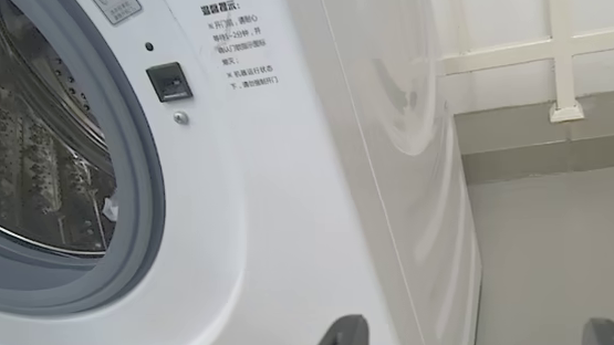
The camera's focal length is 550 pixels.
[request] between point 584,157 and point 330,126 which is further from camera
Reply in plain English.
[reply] Looks like point 584,157.
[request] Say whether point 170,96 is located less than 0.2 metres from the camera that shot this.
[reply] No
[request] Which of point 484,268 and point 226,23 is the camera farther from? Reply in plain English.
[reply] Point 484,268 is further away.
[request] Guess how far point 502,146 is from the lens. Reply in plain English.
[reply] Somewhere near 0.992 metres.
